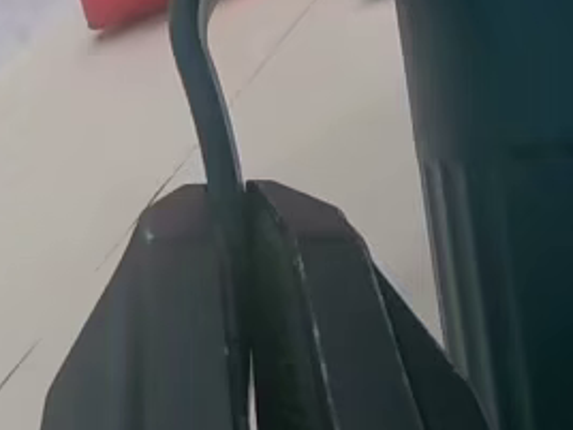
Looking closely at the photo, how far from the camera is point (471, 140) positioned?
9.5 centimetres

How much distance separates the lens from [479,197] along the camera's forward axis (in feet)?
0.311

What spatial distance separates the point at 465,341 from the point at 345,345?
0.039m

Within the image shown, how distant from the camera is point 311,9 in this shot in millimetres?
455

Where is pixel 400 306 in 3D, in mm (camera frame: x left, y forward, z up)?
(-10, 75, -8)

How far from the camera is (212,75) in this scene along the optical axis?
9.6cm

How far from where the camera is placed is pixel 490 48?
0.091 metres

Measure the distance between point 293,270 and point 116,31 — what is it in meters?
0.584

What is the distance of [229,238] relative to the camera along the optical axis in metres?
0.093

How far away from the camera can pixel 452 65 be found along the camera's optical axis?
96 millimetres

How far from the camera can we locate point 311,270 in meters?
0.076

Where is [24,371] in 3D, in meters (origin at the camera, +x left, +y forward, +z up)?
(0.099, 0.312, -0.059)

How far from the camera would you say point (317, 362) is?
68 millimetres

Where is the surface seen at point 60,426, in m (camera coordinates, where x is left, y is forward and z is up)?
(0.017, 0.063, -0.016)
